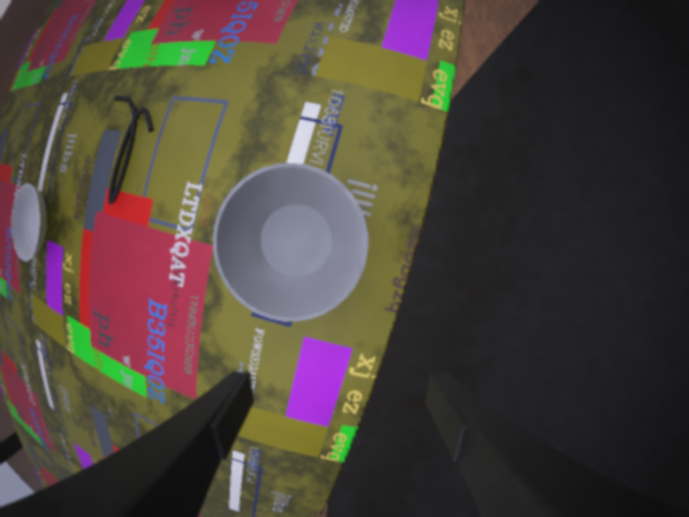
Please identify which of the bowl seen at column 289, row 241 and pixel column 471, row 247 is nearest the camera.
The bowl seen at column 289, row 241 is nearer.
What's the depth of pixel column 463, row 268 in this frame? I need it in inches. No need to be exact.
About 21 inches from the camera.
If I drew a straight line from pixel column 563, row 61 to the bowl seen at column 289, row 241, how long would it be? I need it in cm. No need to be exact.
Around 46 centimetres.
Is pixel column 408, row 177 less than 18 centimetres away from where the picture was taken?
no
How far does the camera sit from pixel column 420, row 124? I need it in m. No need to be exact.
It's about 0.24 metres away.
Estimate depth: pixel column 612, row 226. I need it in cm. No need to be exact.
19 centimetres, roughly.
